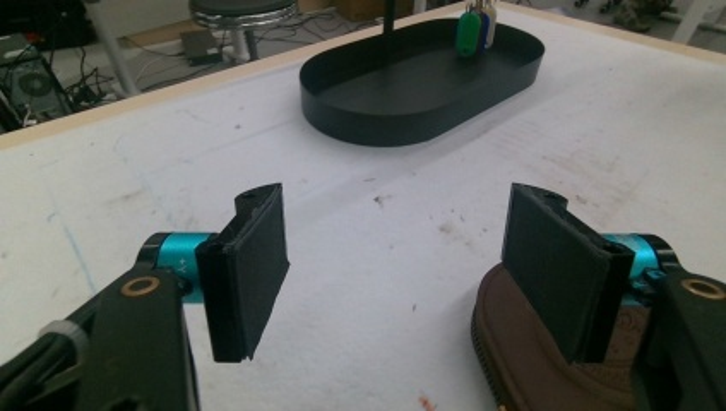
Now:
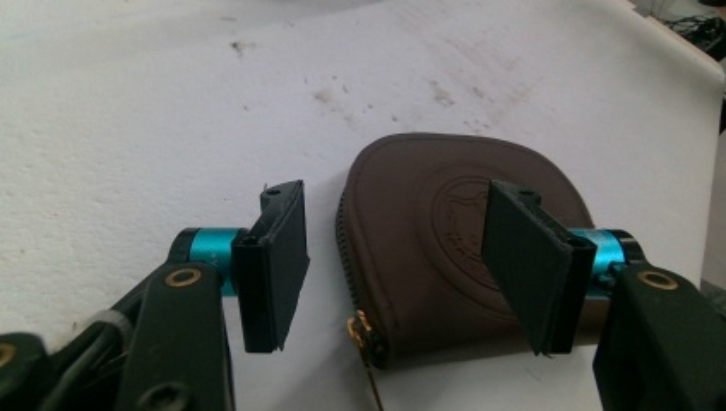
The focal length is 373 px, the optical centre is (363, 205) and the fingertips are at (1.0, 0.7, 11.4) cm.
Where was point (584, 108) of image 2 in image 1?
[705, 194]
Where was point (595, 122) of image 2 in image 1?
[721, 207]
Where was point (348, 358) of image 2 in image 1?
out of view
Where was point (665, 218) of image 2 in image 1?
out of view
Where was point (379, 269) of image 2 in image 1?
[511, 370]
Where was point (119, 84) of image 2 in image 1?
[309, 243]
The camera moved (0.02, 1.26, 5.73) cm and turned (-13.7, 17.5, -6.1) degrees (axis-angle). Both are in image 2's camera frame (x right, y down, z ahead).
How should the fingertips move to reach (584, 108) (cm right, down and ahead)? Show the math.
Same point in image 1: (705, 194)
Lens distortion: small
Without the rotation = (705, 194) rotated by (13.7, -17.5, 6.1) degrees = (546, 138)
Disparity in x = 546 - 584 = -38 px
Pixels from centre = 546 - 363 = 183 px
Depth = (focal length * move right - pixels from centre * move ahead) / disparity = (373 * 0.02 - 183 * 5.73) / (-38) = (7.46 - 1048.59) / (-38) = -1041.13 / (-38) = 27.4 cm
Right of the camera ~ 16.4 cm
Down from the camera ~ -7.2 cm
Offset = (right, down, depth) - fingertips = (16.4, -7.2, 27.4) - (1.0, 0.7, 11.4) = (15.4, -7.9, 16.0) cm
Between the fingers? no
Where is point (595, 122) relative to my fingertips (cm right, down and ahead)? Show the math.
Same point in image 1: (721, 207)
Lens distortion: small
Without the rotation = (721, 207) rotated by (13.7, -17.5, 6.1) degrees = (553, 151)
Disparity in x = 553 - 595 = -42 px
Pixels from centre = 553 - 363 = 190 px
Depth = (focal length * move right - pixels from centre * move ahead) / disparity = (373 * 0.02 - 190 * 5.73) / (-42) = (7.46 - 1088.7) / (-42) = -1081.24 / (-42) = 25.7 cm
Right of the camera = (x - centre x) * depth / focal length = (595 - 363) * 25.7 / 373 = 16.0 cm
Down from the camera = (y - centre y) * depth / focal length = (122 - 205) * 25.7 / 373 = -5.7 cm
Offset = (right, down, depth) - fingertips = (16.0, -5.7, 25.7) - (1.0, 0.7, 11.4) = (15.0, -6.4, 14.3) cm
Between the fingers? no
